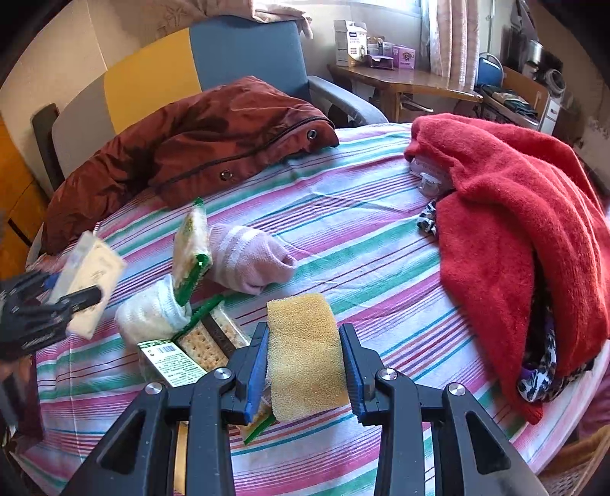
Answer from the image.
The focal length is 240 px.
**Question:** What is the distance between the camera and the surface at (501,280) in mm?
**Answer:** 148

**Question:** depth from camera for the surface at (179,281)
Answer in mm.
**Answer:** 168

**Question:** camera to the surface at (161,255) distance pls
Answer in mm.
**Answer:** 249

